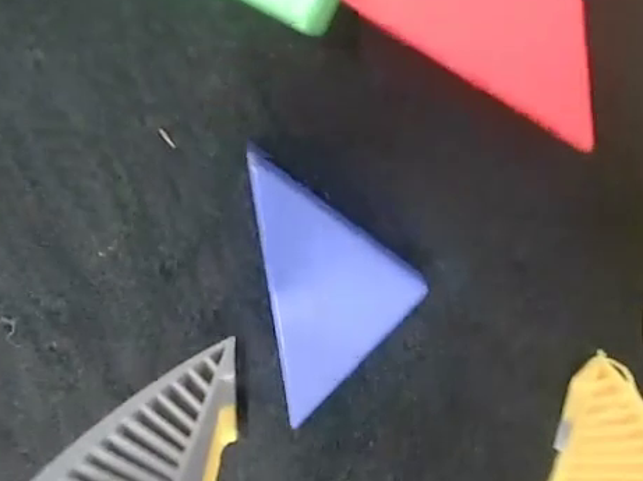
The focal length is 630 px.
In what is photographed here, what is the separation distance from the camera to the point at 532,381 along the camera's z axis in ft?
0.53

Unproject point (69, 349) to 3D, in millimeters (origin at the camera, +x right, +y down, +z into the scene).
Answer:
(-61, 26, 150)

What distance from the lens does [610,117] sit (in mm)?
135

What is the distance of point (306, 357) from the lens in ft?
0.46

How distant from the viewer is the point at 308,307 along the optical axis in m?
0.14

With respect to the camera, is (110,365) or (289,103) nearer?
(289,103)

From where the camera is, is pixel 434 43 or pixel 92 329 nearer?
pixel 434 43

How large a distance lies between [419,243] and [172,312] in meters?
0.06

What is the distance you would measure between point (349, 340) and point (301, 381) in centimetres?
1.6

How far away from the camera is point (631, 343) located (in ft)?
0.52

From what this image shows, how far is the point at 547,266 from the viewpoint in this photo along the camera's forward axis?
0.15 m

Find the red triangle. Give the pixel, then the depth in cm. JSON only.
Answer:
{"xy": [487, 11], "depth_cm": 11.7}

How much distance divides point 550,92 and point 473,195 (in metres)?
0.03

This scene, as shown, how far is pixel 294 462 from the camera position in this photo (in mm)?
169

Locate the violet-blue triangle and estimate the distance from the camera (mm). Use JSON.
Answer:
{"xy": [327, 285], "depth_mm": 134}

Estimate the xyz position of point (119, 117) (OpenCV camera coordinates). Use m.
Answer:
(-0.042, -0.025, 0.129)

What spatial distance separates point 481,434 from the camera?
0.552 ft

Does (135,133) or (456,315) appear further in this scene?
(456,315)

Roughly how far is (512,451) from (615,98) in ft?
0.30
